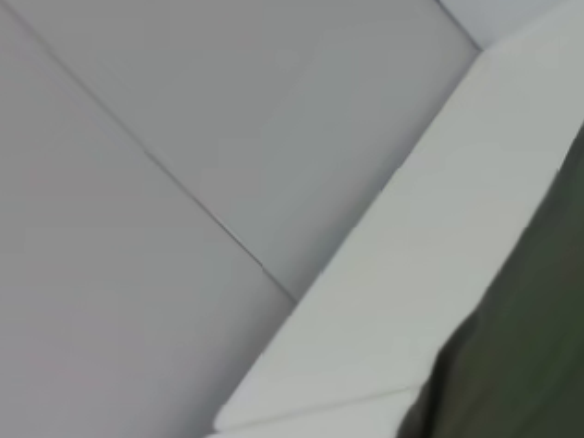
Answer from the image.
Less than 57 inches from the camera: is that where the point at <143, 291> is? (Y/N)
Y
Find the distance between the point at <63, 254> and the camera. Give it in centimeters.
I'd estimate 104.9 centimeters.
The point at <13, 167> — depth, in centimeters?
Its depth is about 104.4 centimeters.
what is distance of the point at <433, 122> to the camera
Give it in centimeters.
I'd estimate 126.9 centimeters.
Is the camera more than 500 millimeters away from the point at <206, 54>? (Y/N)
Y
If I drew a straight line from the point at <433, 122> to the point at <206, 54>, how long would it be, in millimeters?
275 millimeters or so.
